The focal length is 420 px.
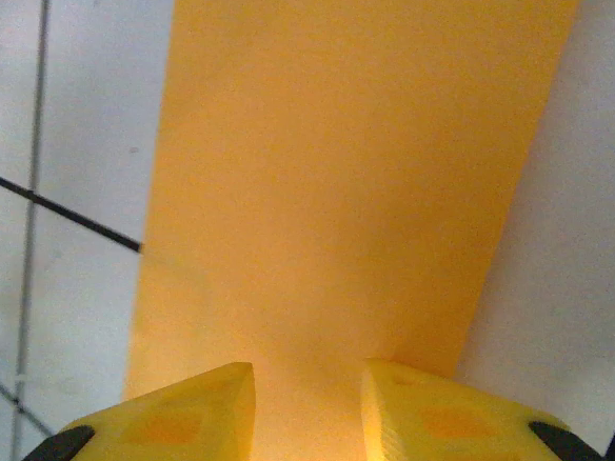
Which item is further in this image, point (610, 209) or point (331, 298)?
point (331, 298)

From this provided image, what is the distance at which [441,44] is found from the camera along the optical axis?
3.36 inches

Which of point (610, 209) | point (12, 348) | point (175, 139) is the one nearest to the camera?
point (610, 209)

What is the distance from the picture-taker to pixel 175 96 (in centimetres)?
12.2

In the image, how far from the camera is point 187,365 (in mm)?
130

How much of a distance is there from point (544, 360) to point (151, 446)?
7.3 centimetres

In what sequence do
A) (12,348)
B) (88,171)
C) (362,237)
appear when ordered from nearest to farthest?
(362,237)
(88,171)
(12,348)

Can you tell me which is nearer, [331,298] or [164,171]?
[331,298]

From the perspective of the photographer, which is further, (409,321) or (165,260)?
(165,260)

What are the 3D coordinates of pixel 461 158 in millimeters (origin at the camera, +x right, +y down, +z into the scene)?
(32, -15, 86)

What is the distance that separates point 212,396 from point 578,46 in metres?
0.090

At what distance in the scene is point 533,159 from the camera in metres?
0.080

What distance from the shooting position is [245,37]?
108 millimetres

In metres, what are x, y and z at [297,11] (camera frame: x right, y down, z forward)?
(-0.002, -0.053, 0.100)

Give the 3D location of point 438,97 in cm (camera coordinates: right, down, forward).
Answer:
(2.7, -2.8, 8.7)

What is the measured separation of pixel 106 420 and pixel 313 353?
0.053 metres

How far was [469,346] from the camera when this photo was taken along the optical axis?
0.089 m

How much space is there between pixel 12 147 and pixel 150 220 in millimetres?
88

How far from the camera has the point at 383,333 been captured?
97 millimetres

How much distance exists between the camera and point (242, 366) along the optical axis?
8.6cm

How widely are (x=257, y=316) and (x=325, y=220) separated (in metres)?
0.034

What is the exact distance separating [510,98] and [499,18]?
0.015m

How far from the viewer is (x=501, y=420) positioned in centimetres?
6.4
